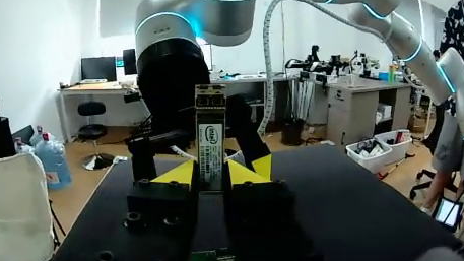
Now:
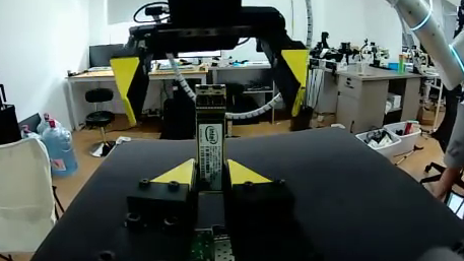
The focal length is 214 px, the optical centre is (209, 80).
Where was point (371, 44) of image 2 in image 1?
[361, 55]
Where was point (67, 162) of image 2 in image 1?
[61, 175]
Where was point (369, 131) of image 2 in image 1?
[359, 142]
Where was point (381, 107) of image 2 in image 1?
[371, 117]
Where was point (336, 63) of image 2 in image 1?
[326, 76]
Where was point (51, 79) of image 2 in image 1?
[43, 92]
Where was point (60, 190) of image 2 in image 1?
[55, 203]
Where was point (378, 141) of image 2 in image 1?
[369, 151]
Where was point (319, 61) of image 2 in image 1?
[309, 74]
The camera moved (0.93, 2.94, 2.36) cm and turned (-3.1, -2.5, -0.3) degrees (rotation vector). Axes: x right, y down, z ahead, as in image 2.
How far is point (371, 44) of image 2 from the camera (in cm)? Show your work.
In image 1: (361, 55)
Lens distortion: too large to triangulate
Depth by eye: about 229.5 cm
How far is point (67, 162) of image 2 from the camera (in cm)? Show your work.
In image 1: (61, 175)
Lens distortion: too large to triangulate
Depth by eye: about 145.1 cm
